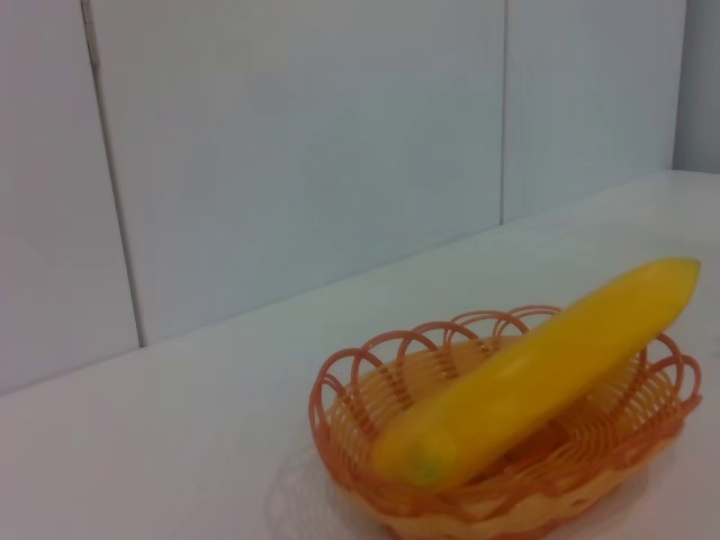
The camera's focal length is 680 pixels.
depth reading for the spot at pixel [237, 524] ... 28.9 cm
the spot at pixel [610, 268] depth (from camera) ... 55.6 cm
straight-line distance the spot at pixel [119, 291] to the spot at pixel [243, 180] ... 11.2 cm
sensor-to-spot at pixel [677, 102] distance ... 89.6 cm
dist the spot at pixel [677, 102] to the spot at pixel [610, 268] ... 45.6 cm
